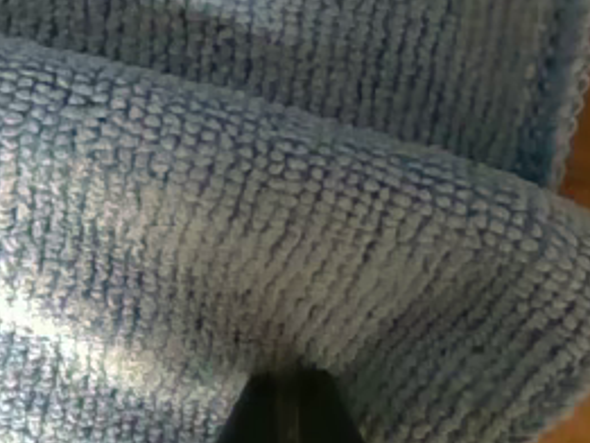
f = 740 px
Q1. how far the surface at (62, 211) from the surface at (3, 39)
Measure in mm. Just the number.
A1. 20

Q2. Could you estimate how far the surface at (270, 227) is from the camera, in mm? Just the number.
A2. 79

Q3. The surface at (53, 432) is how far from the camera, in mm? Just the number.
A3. 93

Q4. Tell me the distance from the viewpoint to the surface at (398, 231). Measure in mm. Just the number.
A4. 80

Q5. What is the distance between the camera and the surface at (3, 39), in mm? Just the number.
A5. 78

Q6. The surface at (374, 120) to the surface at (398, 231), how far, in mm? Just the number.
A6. 13

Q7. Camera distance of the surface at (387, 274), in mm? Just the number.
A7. 82

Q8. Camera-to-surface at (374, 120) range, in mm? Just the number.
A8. 82

